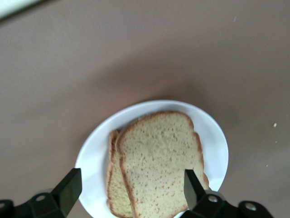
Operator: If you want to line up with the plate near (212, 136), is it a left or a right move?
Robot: right
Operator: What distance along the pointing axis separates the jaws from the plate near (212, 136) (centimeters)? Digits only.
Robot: 8.8
